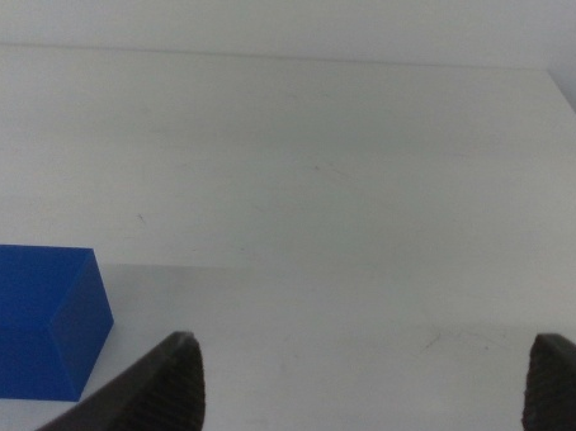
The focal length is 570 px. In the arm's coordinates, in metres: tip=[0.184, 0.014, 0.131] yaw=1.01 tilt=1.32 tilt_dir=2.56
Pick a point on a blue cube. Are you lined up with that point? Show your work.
Blue cube: at (24, 321)
Spot straight below the gripper: below the picture
Offset right in the picture ≈ -0.132 m
Offset up in the picture ≈ 0.092 m
Picture right, in the arm's axes = (cos(yaw), sin(yaw)) = (cos(1.01), sin(1.01)) = (0.532, 0.847)
Picture up, in the arm's axes = (-sin(yaw), cos(yaw)) = (-0.847, 0.532)
Move = offset right · picture right + offset up · picture up = -0.132 · (0.532, 0.847) + 0.092 · (-0.847, 0.532) = (-0.148, -0.063) m
New position = tip + move = (0.184, 0.014) + (-0.148, -0.063) = (0.036, -0.049) m
Distance to move = √((-0.148)² + (-0.063)²) = 0.161 m
Lined up (within 0.02 m)? 0.161 ≥ 0.02, so no
